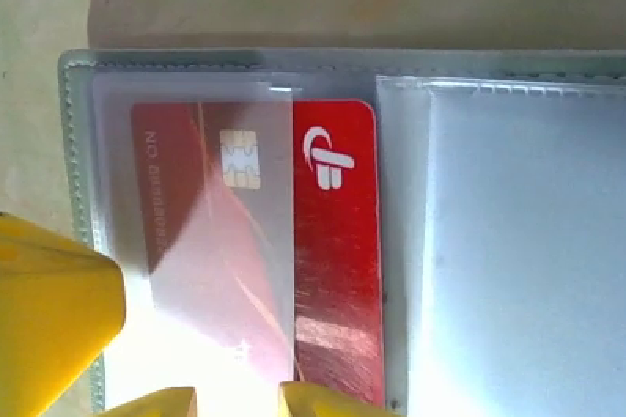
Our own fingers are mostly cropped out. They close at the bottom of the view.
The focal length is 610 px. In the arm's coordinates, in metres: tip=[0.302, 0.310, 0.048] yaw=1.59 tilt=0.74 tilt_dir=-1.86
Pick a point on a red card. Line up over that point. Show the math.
Red card: at (335, 221)
Going straight down, the gripper lands at: (327, 349)
Offset right in the image: about 0.002 m
Offset up in the image: about 0.024 m
Image right, in the arm's axes = (cos(yaw), sin(yaw)) = (cos(1.59), sin(1.59)) = (-0.019, 1.000)
Image up, in the arm's axes = (-sin(yaw), cos(yaw)) = (-1.000, -0.019)
Move = offset right * image right + offset up * image up = 0.002 * (-0.019, 1.000) + 0.024 * (-1.000, -0.019) = (-0.024, 0.002) m
New position = tip + move = (0.302, 0.310) + (-0.024, 0.002) = (0.278, 0.312) m
Distance to move = sqrt((-0.024)^2 + 0.002^2) = 0.024 m
Already lined up (within 0.02 m)? 0.024 >= 0.02, so no
